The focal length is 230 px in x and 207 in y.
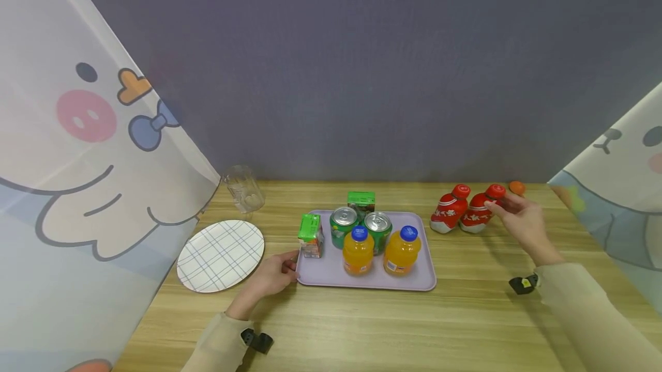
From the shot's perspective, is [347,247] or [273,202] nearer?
[347,247]

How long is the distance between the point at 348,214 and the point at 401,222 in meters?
0.166

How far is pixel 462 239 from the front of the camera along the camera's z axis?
1.858ft

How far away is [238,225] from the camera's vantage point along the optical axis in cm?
61.8

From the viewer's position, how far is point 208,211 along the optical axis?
66.4cm

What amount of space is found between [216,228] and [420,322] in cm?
52.7

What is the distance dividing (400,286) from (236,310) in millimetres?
320

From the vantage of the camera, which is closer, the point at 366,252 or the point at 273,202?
the point at 366,252

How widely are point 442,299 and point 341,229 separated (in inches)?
10.12

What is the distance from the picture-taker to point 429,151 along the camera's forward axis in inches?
23.26

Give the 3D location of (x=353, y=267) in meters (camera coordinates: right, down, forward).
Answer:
(0.041, 0.185, 0.477)

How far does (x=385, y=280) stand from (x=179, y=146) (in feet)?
1.922

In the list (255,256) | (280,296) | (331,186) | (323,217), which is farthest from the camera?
(331,186)

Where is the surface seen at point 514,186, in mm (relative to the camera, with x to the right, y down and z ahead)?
(514, 1, 660)

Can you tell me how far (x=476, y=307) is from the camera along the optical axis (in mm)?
456

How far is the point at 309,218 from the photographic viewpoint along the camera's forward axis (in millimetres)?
504

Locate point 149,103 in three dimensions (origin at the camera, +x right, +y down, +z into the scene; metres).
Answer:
(-0.378, -0.187, 0.480)

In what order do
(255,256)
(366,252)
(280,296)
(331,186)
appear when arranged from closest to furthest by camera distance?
1. (366,252)
2. (280,296)
3. (255,256)
4. (331,186)

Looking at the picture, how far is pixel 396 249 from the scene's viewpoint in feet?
1.460

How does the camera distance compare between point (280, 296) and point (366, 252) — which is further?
point (280, 296)

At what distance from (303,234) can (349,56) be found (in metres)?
0.379

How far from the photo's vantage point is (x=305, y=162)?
65.4 centimetres

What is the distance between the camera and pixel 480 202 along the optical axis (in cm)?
50.3
